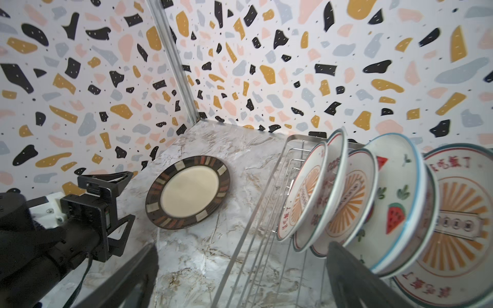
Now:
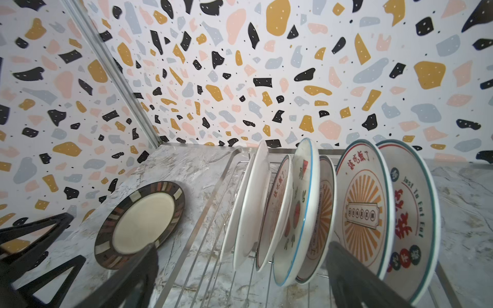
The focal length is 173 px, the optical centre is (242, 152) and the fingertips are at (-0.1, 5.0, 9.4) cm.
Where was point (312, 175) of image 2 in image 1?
[421, 173]
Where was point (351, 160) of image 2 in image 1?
[433, 165]
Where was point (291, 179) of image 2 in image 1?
[377, 172]
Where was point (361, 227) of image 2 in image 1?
[445, 235]
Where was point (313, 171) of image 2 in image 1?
[421, 166]
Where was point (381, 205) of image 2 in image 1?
[486, 217]
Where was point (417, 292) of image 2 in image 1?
out of view
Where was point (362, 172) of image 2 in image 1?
[451, 179]
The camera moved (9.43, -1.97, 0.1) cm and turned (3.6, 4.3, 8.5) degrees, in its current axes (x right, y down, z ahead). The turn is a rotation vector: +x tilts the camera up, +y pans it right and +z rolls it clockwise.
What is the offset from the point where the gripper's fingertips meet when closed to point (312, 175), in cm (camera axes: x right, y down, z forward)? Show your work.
In image 1: (421, 173)
Lens distortion: small
With the camera's turn undone = (421, 173) rotated by (-3.6, -4.3, -8.5) degrees = (399, 158)
Shift in x = 399 - 312 = 87 px
Pixels from centre = 399 - 242 = 157 px
Depth = (focal length * move right - pixels from centre * move ahead) / shift = (173 * 9.43 - 157 * 0.1) / 87 = (1631.39 - 15.7) / 87 = 1615.69 / 87 = 18.6 cm
Right of the camera: about 7.5 cm
Down from the camera: about 2.3 cm
From the fingertips = (right, down, depth) - fingertips = (7.5, 2.3, 18.6) - (-0.1, 5.0, 9.4) = (7.6, -2.7, 9.2) cm
Between the fingers? no
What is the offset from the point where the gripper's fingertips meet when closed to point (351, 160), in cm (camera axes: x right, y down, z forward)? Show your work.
In image 1: (433, 165)
Lens distortion: small
With the camera's turn undone = (433, 165) rotated by (-3.6, -4.3, -8.5) degrees = (407, 149)
Shift in x = 407 - 351 = 56 px
Pixels from centre = 407 - 242 = 165 px
Depth = (focal length * move right - pixels from centre * move ahead) / shift = (173 * 9.43 - 165 * 0.1) / 56 = (1631.39 - 16.5) / 56 = 1614.89 / 56 = 28.8 cm
Right of the camera = (x - centre x) * depth / focal length = (351 - 242) * 28.8 / 173 = 18.1 cm
Down from the camera = (y - centre y) * depth / focal length = (160 - 152) * 28.8 / 173 = 1.3 cm
From the fingertips = (right, down, depth) - fingertips = (18.1, 1.3, 28.8) - (-0.1, 5.0, 9.4) = (18.2, -3.7, 19.4) cm
Between the fingers? no
